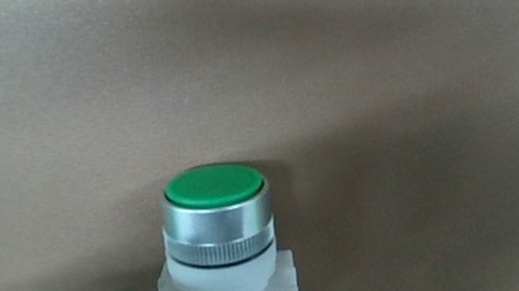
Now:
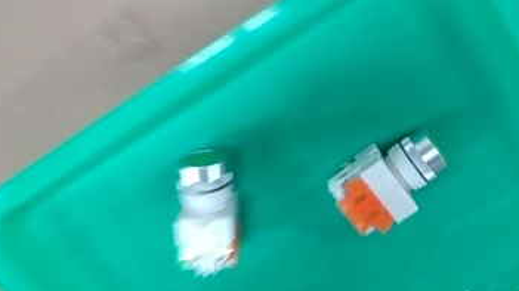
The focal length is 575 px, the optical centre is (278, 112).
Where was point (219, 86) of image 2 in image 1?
out of view
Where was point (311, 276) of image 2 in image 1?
out of view
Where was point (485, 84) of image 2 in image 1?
out of view
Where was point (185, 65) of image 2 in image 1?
out of view
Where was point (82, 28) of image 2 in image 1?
out of view
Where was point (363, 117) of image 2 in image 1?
out of view
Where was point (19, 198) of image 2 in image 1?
out of view
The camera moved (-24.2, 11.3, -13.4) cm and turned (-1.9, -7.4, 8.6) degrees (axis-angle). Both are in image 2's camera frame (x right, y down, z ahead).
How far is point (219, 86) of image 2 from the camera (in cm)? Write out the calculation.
Match in image 1: out of view, so can't triangulate
Depth: about 31.5 cm
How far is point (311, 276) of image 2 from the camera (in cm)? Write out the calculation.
Match in image 1: out of view, so can't triangulate
Depth: about 35.3 cm
